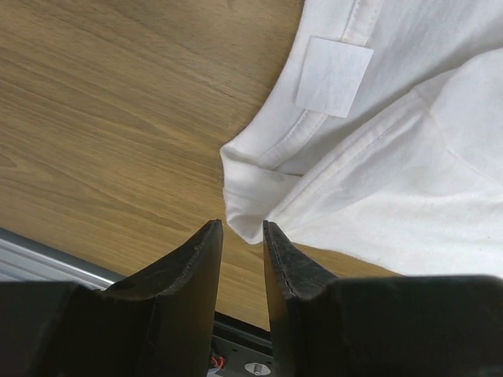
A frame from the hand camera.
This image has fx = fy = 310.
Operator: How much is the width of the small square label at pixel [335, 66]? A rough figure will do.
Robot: 1 in.
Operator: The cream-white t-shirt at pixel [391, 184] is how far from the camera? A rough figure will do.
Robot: 6 in.
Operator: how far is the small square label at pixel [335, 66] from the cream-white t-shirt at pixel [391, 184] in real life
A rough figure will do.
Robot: 3 in.
